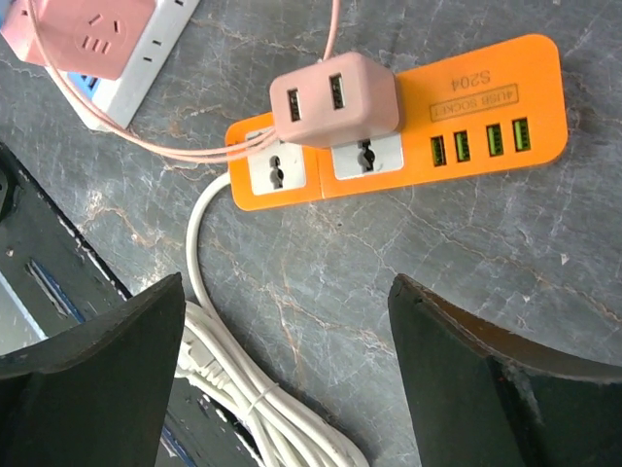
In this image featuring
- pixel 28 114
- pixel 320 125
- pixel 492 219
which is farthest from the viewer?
pixel 28 114

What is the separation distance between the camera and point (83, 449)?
0.074 metres

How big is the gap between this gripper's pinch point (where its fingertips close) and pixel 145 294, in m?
0.049

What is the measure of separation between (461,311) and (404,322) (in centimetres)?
2.5

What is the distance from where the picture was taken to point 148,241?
1.031 feet

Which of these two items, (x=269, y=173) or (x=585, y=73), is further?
(x=269, y=173)

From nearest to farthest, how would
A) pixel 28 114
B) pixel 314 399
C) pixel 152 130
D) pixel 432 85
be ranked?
pixel 432 85
pixel 314 399
pixel 152 130
pixel 28 114

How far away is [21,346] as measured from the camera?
1.374 feet

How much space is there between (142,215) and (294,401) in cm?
17.6

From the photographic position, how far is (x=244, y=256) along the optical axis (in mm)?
273

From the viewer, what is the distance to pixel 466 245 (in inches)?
8.22

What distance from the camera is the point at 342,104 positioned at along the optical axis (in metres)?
0.151

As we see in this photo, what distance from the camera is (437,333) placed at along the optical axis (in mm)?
101

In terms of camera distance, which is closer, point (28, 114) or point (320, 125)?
point (320, 125)

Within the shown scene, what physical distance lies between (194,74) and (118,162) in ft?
0.329

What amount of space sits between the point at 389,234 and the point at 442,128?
0.220 feet

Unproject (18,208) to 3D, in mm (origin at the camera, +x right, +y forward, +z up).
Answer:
(-284, 392, 24)

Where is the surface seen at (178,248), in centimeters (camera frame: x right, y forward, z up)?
(-9.6, 30.1, -1.1)

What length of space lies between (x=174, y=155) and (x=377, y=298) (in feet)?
0.494

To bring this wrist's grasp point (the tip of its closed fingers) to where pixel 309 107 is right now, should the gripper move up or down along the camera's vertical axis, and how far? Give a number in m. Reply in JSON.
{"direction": "up", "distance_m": 0.064}

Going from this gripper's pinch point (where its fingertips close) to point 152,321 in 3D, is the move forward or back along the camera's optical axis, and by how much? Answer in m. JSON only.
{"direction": "back", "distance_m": 0.039}

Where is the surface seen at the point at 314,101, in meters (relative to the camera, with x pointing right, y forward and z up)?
(0.001, 0.154, 0.048)

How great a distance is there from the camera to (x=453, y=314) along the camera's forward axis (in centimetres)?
10.5

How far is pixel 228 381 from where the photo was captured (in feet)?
0.860

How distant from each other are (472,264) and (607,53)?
0.336ft

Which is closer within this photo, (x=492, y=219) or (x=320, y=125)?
(x=320, y=125)

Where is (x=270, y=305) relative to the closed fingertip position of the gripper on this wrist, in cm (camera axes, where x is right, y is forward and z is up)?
(-1.7, 11.9, -2.8)
